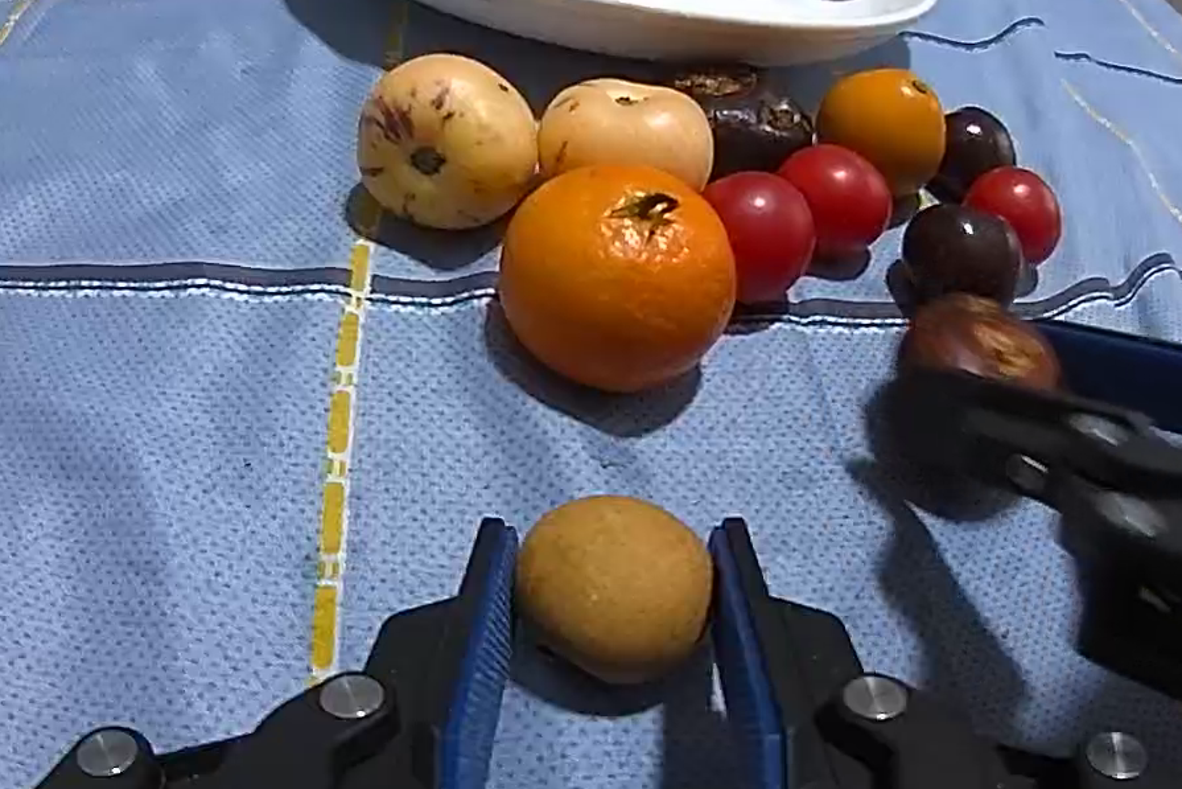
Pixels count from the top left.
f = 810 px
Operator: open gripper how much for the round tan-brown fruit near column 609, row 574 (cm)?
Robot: 2.8 cm.
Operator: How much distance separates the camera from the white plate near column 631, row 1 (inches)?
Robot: 7.9 in.
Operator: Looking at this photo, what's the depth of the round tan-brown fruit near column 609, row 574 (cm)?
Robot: 10.5 cm.
